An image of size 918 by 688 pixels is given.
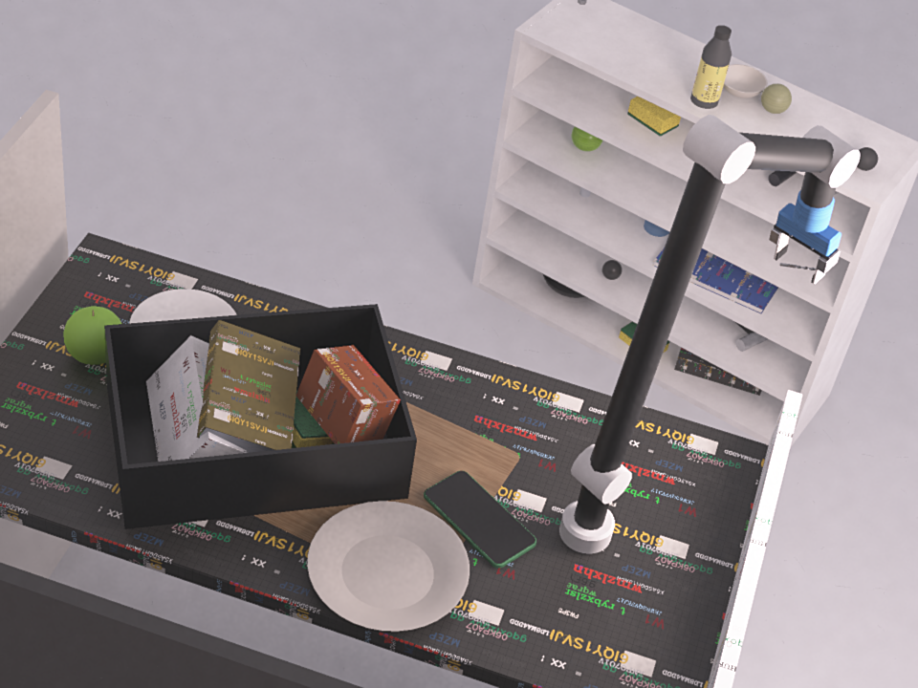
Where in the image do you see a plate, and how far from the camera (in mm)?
(388, 566), 2177 mm

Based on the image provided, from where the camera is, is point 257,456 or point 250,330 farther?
point 250,330

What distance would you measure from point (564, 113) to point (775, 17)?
5.174 ft

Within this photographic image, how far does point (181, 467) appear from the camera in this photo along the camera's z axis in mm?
2114

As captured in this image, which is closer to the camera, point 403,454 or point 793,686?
point 403,454

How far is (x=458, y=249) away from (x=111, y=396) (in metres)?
1.63

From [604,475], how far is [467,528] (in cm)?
21.4

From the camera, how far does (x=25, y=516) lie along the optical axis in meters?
2.18

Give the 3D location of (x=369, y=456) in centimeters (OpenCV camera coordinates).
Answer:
(-11.7, 14.7, 218.5)

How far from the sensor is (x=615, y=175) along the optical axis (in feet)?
11.06

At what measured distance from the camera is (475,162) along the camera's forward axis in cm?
400.9

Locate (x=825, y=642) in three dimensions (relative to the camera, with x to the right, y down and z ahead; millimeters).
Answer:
(684, 557, 3109)

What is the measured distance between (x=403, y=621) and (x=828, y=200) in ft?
2.47

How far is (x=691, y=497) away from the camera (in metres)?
2.33

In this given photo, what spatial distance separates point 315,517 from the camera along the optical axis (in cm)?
222.6

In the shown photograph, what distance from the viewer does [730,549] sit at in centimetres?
227.1

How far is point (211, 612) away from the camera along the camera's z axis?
2993 mm

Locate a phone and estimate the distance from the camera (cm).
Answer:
(480, 519), 224.6 cm

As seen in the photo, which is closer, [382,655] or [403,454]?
[403,454]
